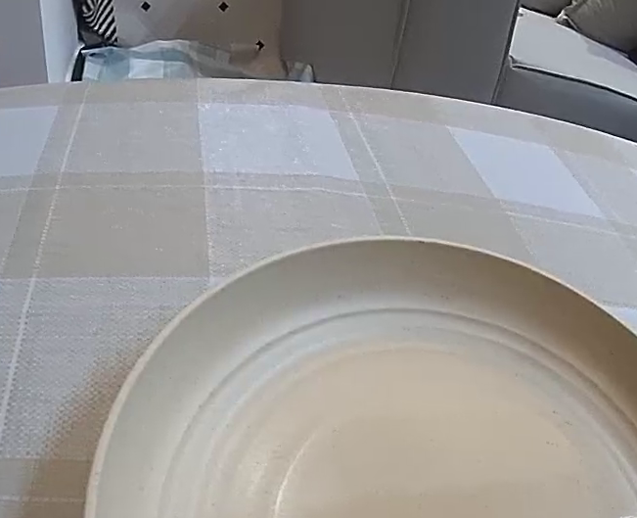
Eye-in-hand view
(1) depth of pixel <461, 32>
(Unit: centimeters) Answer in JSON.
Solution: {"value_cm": 82.1}
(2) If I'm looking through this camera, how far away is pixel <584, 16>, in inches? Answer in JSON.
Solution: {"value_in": 47.3}
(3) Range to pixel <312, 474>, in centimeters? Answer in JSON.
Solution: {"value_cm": 15.2}
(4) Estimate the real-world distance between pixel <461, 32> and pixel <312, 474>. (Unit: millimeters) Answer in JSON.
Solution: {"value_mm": 806}
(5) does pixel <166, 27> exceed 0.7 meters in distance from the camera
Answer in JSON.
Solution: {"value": true}
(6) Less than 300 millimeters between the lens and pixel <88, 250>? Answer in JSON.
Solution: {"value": true}
